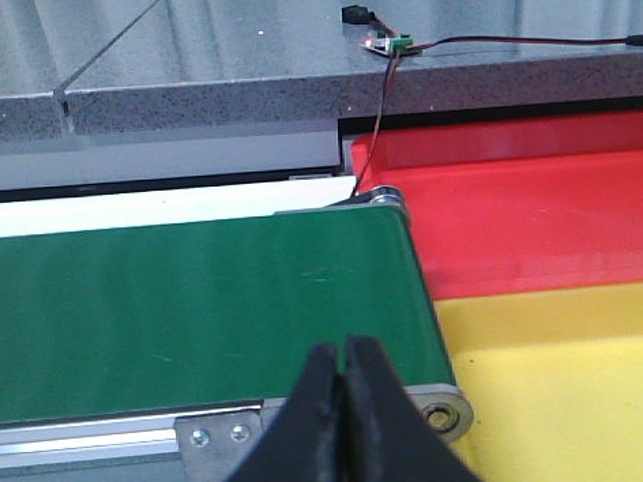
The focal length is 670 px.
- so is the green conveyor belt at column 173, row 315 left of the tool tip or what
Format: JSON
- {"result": true}
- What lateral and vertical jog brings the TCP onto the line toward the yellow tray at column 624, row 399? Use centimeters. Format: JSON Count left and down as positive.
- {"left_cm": -13.9, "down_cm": 13.7}
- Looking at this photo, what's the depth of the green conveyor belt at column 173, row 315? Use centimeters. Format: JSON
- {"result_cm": 31.1}
